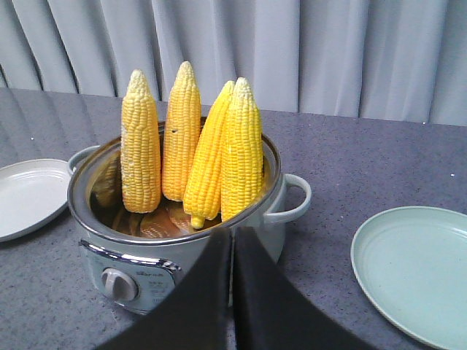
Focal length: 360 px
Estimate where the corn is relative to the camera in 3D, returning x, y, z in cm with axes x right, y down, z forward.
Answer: (-11.2, -0.8, 43.9)
